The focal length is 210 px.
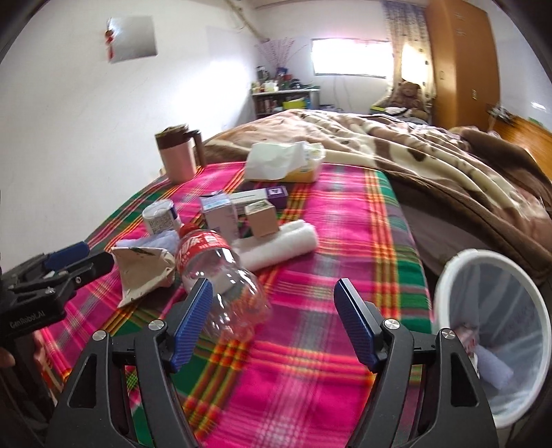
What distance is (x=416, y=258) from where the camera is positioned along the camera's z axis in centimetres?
21.1

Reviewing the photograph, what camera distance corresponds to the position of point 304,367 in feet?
0.454

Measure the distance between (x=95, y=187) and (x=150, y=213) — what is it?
1.116 meters

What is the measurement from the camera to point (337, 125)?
0.984 meters

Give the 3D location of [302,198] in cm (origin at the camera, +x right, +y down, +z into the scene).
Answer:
(5.2, -5.0, 34.1)

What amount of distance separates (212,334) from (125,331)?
11.8 centimetres

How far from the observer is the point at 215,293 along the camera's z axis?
15.1 cm

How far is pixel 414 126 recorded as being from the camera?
1.117 m

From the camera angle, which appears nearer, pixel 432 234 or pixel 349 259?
pixel 349 259

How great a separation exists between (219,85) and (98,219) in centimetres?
157.6

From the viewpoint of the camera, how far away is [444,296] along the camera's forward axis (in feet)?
0.500

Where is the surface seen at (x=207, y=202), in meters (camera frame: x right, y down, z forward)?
(-0.078, -0.033, 0.255)

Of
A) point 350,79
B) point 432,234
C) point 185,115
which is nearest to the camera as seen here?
point 432,234

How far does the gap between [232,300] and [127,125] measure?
141.3cm

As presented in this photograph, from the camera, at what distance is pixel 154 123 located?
119.0cm

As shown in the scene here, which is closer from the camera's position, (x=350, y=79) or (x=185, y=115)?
(x=185, y=115)

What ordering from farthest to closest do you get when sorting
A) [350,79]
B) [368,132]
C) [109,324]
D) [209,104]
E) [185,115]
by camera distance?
1. [350,79]
2. [209,104]
3. [185,115]
4. [368,132]
5. [109,324]

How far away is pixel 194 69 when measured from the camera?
132.4 centimetres

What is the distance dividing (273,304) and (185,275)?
85 millimetres

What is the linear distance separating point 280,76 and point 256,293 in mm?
2816

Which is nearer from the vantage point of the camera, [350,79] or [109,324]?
[109,324]

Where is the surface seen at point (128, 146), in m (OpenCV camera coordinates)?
(-0.901, -0.526, 1.057)

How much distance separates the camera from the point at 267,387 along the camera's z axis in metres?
0.127
